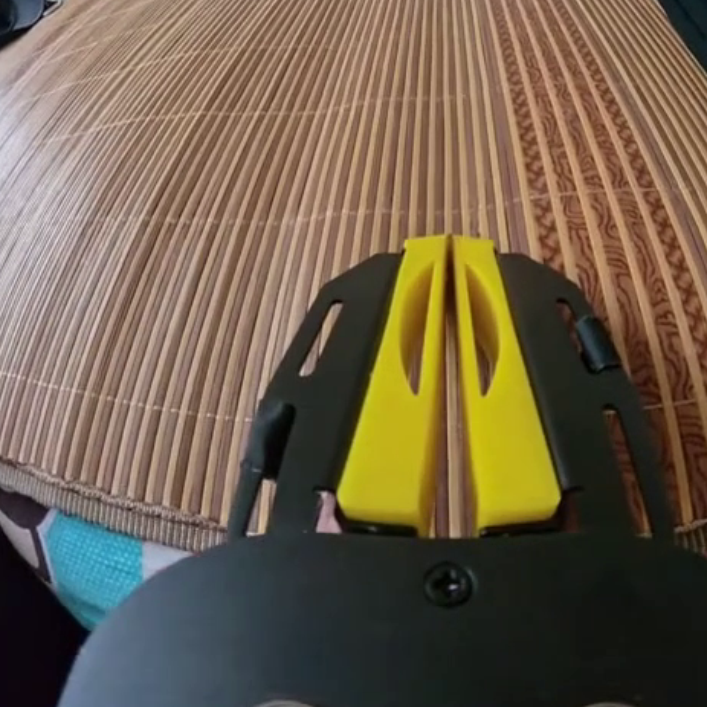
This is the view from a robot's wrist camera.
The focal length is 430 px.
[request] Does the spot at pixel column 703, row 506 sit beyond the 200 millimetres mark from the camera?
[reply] No.
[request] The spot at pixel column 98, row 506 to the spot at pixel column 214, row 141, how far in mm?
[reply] 222
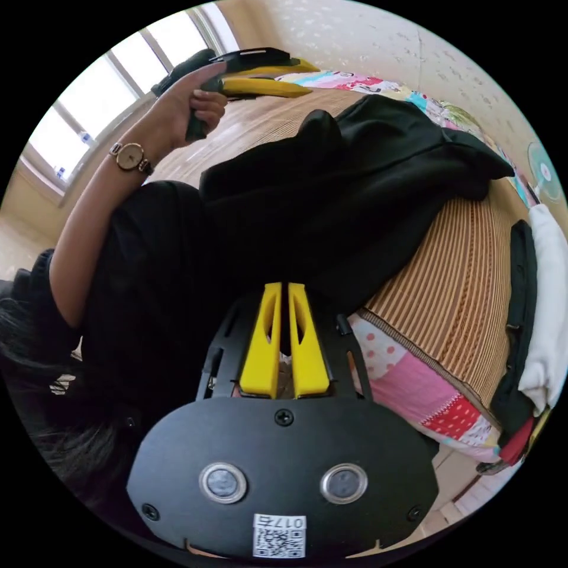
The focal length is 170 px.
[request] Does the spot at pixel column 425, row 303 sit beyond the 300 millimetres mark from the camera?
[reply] No.
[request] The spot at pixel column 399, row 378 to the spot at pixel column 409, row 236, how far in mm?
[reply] 162
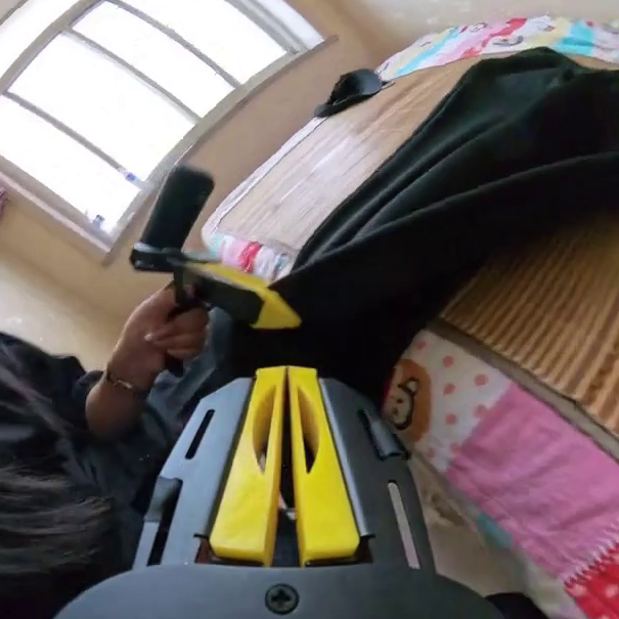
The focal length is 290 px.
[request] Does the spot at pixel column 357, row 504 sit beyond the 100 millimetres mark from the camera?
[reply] No.
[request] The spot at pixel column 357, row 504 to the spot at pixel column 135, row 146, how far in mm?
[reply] 2071
